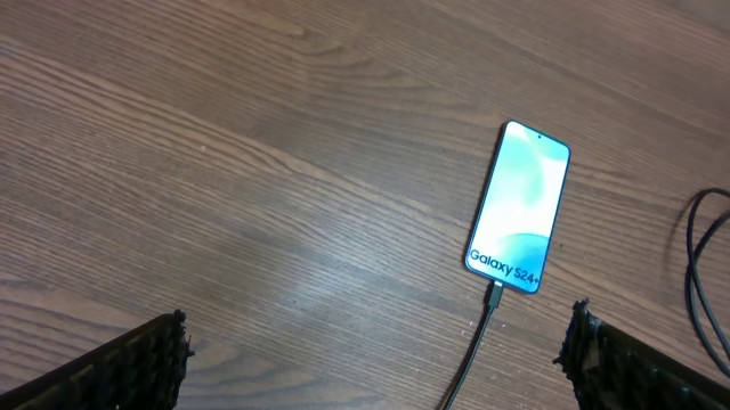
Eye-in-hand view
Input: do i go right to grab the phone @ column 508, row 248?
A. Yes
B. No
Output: A. Yes
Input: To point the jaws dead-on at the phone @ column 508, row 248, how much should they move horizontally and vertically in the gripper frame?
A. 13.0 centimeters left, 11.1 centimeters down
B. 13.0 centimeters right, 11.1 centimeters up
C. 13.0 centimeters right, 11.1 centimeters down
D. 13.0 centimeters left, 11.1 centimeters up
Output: C. 13.0 centimeters right, 11.1 centimeters down
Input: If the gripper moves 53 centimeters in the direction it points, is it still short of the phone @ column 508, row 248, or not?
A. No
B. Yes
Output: A. No
